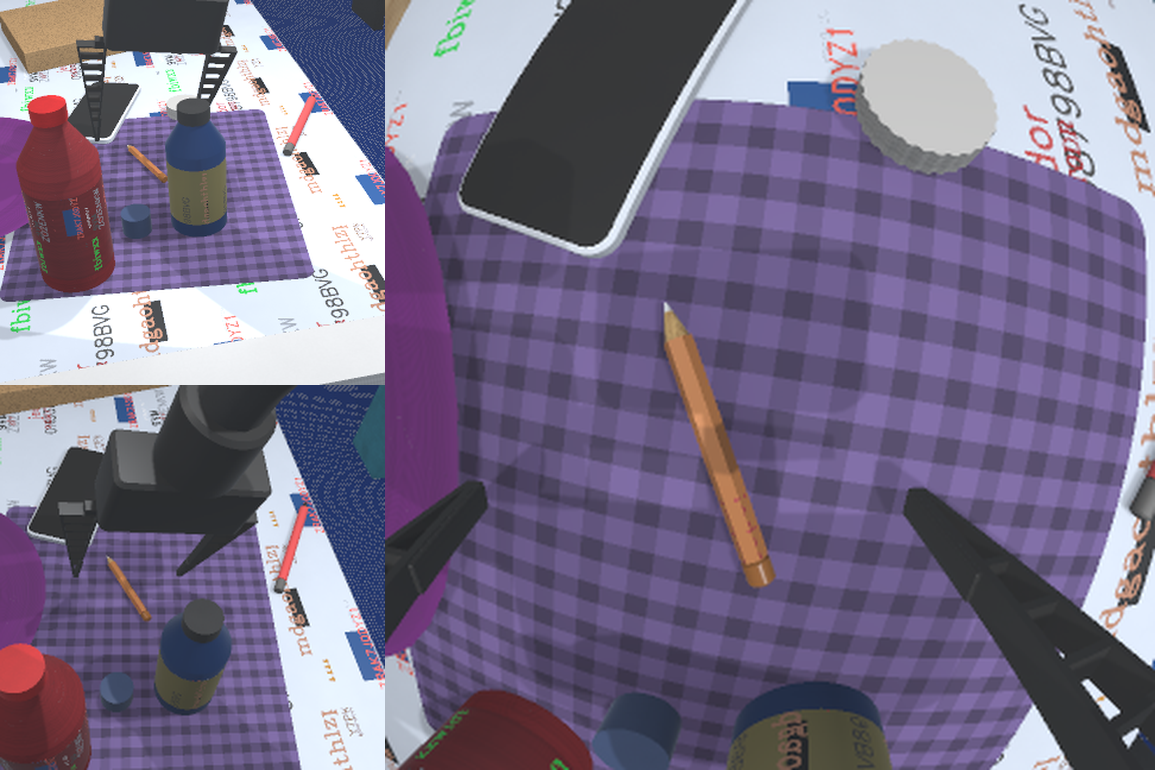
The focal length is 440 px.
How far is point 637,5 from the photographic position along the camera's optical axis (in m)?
0.114

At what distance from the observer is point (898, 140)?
0.113m

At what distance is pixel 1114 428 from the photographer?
0.127 m

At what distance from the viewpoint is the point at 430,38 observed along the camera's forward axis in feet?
0.402

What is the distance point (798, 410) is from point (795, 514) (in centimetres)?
3.2

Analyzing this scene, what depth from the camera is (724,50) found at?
12.3 cm

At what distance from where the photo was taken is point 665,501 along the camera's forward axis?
13.0 cm

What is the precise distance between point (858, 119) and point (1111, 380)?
0.405 ft

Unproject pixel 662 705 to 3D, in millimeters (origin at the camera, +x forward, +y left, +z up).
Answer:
(130, 35, -119)

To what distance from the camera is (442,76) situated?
0.124 metres

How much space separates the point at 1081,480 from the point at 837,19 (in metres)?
0.183

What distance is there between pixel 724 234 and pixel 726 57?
0.068 m

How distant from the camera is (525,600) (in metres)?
0.132

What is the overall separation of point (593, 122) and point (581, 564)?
5.80 inches

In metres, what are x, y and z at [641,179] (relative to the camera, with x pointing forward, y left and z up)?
(0.119, 0.037, 0.062)

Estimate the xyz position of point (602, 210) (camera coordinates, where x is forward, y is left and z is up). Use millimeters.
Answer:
(118, 49, 52)

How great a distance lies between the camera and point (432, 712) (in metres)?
0.137
